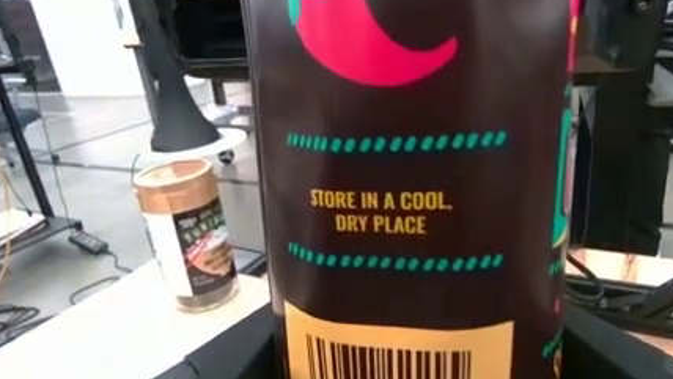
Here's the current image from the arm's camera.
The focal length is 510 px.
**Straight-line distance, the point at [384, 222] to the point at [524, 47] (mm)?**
~27mm

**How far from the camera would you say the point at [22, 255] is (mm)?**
~2884mm

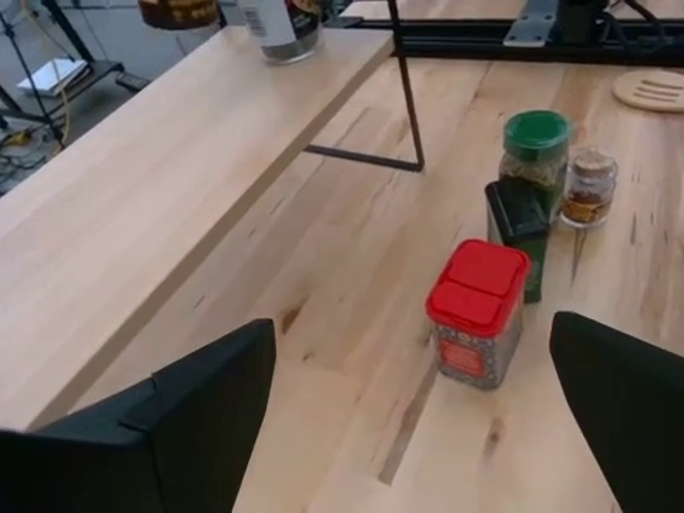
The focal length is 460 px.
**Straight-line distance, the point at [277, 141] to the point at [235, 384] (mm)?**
~248mm

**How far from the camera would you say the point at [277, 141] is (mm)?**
~312mm

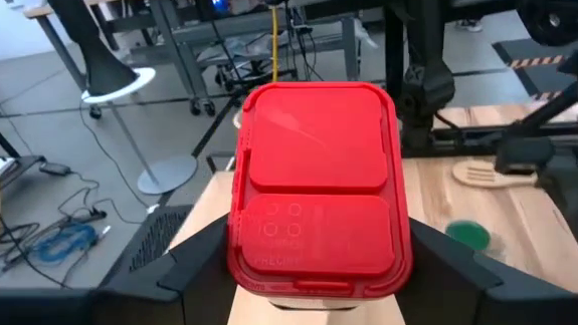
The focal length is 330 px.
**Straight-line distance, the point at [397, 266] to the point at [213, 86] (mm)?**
~3265mm

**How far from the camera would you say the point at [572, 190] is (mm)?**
~288mm

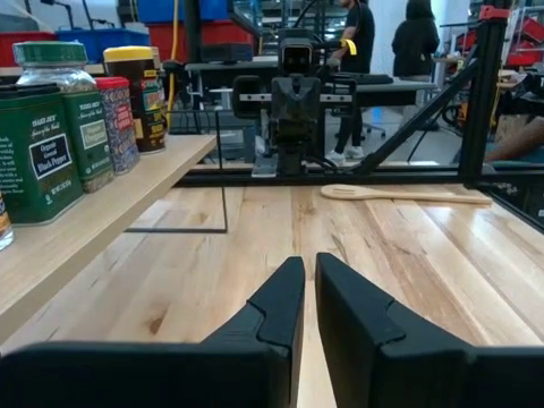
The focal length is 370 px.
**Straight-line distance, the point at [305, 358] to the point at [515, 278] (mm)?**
~271mm

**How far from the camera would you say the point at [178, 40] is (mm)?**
~1363mm

